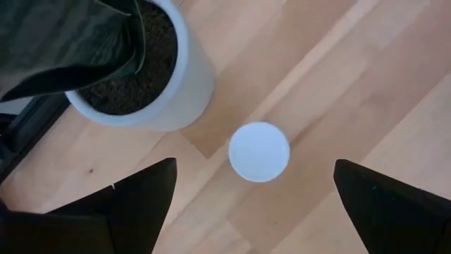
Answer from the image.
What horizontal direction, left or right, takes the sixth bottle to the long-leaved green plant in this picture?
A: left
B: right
A: left

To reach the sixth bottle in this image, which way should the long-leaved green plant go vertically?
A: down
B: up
A: down

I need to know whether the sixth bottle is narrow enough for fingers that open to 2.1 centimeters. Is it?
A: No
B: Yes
A: No

